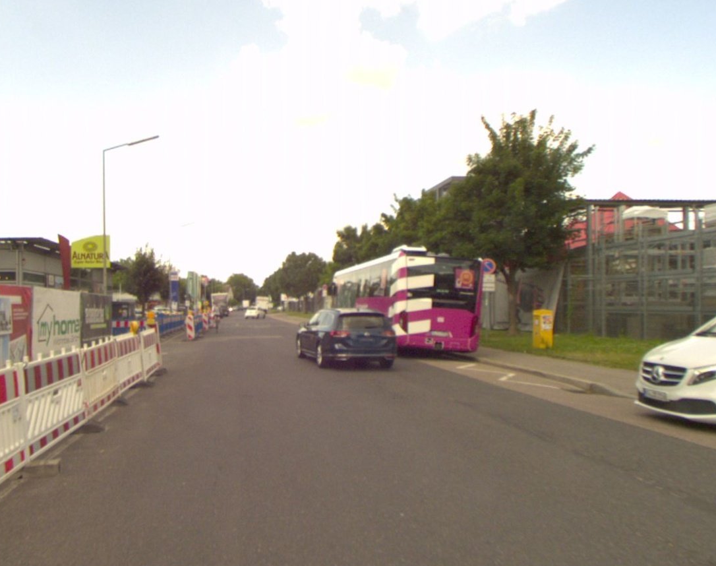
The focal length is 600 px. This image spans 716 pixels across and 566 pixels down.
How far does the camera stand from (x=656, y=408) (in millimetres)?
8880

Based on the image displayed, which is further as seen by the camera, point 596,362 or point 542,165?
point 542,165

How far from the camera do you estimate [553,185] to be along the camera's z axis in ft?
87.8

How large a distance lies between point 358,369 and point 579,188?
1897 cm

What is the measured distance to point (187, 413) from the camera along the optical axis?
356 inches

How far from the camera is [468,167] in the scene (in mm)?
27518

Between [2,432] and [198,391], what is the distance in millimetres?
6725

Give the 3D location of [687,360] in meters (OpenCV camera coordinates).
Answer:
(4.18, 1.04, 8.77)

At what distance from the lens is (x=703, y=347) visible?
9.17 m

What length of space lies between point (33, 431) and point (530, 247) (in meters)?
25.2

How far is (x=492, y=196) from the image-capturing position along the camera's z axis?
2677cm

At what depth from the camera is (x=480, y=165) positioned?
27.5m

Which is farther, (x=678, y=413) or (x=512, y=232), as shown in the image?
(x=512, y=232)

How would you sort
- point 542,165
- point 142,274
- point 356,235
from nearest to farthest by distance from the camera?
1. point 542,165
2. point 142,274
3. point 356,235

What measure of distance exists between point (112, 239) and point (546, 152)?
66.9 ft

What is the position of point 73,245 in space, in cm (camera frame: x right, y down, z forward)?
(-1476, -195, 2887)

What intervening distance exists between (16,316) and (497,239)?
20.6m

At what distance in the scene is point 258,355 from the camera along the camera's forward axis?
18.9m

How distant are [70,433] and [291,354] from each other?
12414mm

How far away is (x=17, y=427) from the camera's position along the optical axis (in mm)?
5145

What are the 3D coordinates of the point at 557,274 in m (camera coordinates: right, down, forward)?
(8.57, -0.29, 29.26)

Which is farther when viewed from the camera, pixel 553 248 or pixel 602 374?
pixel 553 248

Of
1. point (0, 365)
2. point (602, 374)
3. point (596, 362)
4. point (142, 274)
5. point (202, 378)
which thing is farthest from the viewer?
point (142, 274)
